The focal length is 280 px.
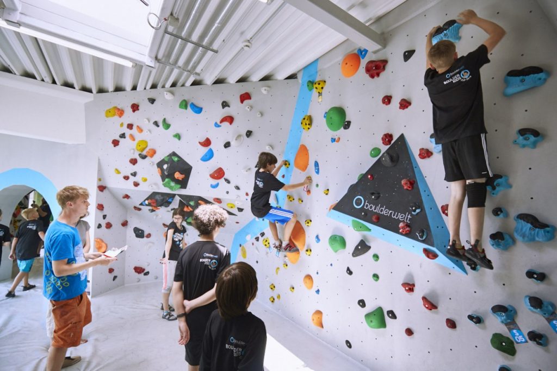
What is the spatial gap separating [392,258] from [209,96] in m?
3.05

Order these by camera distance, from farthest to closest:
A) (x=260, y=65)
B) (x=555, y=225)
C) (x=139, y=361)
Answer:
(x=260, y=65), (x=139, y=361), (x=555, y=225)

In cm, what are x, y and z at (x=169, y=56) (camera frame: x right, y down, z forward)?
(-121, -144, 308)

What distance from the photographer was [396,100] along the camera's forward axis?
2164 mm

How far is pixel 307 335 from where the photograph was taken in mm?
3074

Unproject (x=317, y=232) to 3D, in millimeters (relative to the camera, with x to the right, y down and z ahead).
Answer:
(415, 499, 2955)

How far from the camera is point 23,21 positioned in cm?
234

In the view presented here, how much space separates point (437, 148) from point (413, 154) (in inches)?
7.8

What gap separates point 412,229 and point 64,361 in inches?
124

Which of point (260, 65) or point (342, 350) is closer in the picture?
point (342, 350)

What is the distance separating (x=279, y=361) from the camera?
261 centimetres

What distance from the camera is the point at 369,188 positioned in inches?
91.8

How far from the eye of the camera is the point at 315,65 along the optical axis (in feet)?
9.77

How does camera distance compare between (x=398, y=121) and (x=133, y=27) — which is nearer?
(x=398, y=121)

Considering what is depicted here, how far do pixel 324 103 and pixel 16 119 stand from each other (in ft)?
13.7

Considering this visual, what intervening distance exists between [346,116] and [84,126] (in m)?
3.97

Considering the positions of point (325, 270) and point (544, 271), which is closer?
point (544, 271)

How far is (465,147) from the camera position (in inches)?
59.0

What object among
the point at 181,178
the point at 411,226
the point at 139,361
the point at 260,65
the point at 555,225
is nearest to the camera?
the point at 555,225

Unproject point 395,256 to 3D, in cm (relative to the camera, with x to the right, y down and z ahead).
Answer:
(91, 55, 216)

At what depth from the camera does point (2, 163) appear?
14.2ft

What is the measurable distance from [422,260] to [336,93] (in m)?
1.68

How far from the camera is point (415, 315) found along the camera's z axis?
2018 mm
